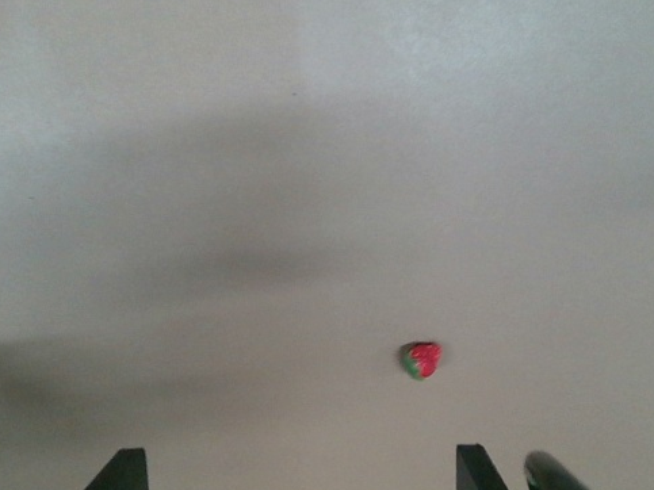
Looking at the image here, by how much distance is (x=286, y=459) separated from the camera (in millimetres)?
529

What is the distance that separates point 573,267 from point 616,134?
0.384ft

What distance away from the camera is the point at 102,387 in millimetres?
513

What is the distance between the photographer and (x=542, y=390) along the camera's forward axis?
0.495 meters

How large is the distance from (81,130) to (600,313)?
48.1cm

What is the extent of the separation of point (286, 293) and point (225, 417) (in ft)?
0.490

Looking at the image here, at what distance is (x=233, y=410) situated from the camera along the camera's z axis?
0.515 m

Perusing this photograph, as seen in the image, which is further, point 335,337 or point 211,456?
point 211,456

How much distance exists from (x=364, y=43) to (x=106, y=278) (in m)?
0.304

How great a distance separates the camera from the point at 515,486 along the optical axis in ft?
1.736

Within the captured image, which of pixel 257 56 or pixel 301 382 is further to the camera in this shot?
pixel 301 382

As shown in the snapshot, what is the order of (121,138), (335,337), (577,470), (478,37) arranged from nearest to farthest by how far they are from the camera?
(478,37) < (121,138) < (335,337) < (577,470)

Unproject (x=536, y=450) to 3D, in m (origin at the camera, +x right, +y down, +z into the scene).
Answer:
(0.212, 0.207, 0.515)

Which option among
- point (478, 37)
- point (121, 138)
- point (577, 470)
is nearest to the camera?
point (478, 37)

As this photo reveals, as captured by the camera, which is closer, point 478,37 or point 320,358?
point 478,37

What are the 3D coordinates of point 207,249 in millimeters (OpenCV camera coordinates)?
(-106, 5, 468)

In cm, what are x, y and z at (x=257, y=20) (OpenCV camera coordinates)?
(-5.3, -17.3, 41.1)

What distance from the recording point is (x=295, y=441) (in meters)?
0.523

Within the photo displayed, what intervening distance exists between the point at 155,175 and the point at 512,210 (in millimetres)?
306

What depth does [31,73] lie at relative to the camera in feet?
1.408

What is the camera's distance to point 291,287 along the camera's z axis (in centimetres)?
47.5

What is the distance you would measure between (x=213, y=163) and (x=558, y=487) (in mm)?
383

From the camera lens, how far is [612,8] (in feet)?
1.303
